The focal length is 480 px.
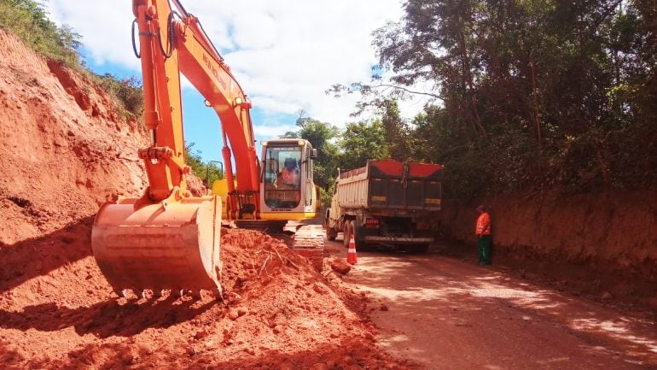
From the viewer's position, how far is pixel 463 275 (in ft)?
33.6

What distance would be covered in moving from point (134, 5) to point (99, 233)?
8.78ft

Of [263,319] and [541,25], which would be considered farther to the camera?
[541,25]

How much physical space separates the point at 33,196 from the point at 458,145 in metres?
12.6

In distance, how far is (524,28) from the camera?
13.1 metres

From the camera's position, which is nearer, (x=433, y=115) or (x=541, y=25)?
(x=541, y=25)

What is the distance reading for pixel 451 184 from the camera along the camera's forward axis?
51.5ft

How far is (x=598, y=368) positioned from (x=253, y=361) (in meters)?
3.27

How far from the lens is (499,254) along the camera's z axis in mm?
12773

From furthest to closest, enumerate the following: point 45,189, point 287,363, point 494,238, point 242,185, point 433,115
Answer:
point 433,115 → point 494,238 → point 242,185 → point 45,189 → point 287,363

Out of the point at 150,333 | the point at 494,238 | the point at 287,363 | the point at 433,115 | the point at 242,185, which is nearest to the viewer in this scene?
the point at 287,363

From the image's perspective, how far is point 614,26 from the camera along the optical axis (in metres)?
10.3

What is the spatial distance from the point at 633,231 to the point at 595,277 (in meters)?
1.14

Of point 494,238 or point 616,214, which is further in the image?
point 494,238

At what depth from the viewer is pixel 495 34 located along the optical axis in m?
14.1

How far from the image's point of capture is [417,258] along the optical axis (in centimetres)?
1329

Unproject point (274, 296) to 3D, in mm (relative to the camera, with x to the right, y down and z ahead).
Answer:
(-661, 1363, 5836)

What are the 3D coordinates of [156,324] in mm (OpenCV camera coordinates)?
(-1966, 1590, 5473)

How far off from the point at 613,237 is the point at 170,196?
7954mm

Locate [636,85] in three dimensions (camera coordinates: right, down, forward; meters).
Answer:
(5.18, -1.67, 8.06)

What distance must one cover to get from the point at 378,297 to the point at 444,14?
11267 millimetres

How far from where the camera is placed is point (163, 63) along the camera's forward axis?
5.82 metres

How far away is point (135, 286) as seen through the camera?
5590 mm
